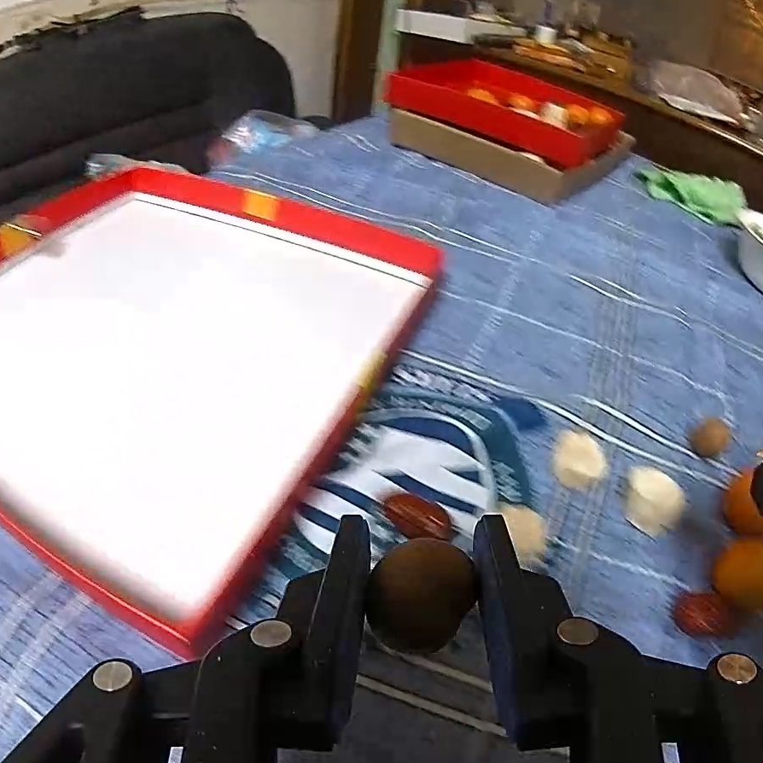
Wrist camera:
Width of the round brown fruit please. Answer: 22 mm
Report the depth value at the round brown fruit. Answer: 102 mm
